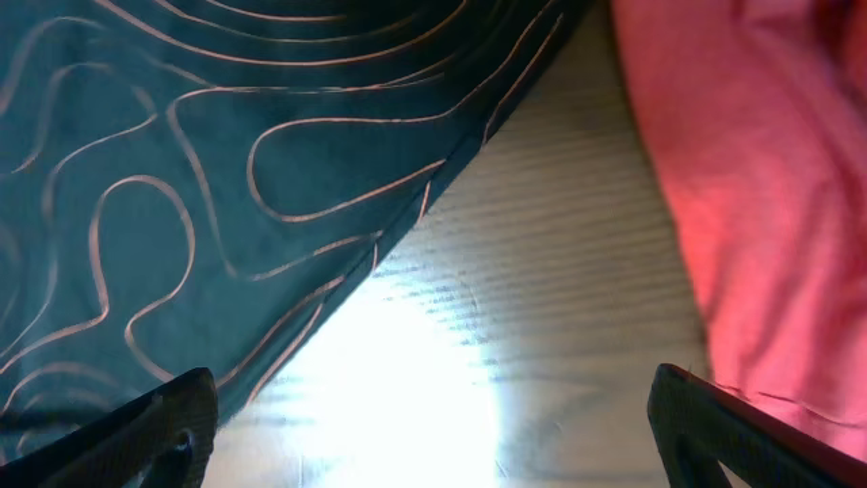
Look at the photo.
How far is the black fabric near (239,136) from the end effector fingertips?
That's about 0.125 m.
